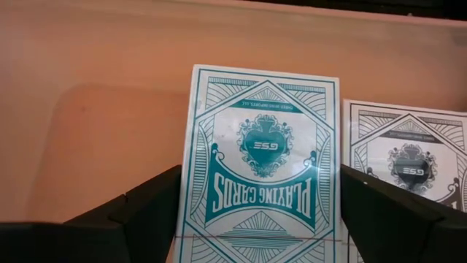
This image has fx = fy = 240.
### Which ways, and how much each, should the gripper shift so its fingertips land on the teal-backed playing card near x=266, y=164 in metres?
0.002 m right, 0.011 m up and 0.013 m back in the hand's frame.

